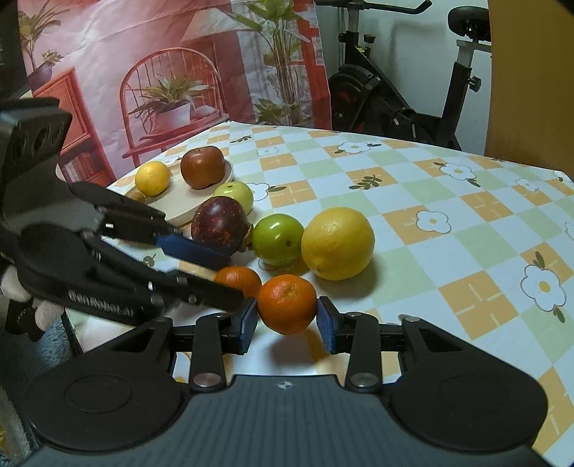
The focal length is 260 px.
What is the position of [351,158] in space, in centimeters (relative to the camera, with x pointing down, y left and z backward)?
(-11.9, -10.1, -39.0)

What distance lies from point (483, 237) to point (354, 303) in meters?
0.156

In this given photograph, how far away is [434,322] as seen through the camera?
6.47 inches

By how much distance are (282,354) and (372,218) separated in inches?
6.64

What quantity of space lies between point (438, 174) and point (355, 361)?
34.3 cm

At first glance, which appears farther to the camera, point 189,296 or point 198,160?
point 198,160

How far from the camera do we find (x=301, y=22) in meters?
0.885

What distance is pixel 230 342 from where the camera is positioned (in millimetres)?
93

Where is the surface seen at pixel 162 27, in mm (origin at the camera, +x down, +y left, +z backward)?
(-763, 445, -675)

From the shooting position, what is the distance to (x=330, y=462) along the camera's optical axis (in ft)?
0.106

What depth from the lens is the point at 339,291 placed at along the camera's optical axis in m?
0.205

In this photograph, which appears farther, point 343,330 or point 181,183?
point 181,183

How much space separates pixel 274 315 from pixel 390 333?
0.064 meters

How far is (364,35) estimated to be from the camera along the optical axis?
2.847 feet

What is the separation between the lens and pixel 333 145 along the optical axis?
1.450 feet

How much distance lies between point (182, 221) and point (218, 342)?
24.7 cm

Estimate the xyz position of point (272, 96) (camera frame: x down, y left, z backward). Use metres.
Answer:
(-0.600, 0.052, -1.039)

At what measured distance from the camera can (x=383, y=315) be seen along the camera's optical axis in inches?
7.08

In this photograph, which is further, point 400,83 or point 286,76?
point 400,83

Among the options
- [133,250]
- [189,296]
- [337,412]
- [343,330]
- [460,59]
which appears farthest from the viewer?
[460,59]

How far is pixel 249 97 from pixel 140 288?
1.071 meters

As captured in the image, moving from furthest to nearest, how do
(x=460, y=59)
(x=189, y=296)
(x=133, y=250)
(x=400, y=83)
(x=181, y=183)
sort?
1. (x=400, y=83)
2. (x=460, y=59)
3. (x=181, y=183)
4. (x=133, y=250)
5. (x=189, y=296)

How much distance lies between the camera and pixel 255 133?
56.8 centimetres
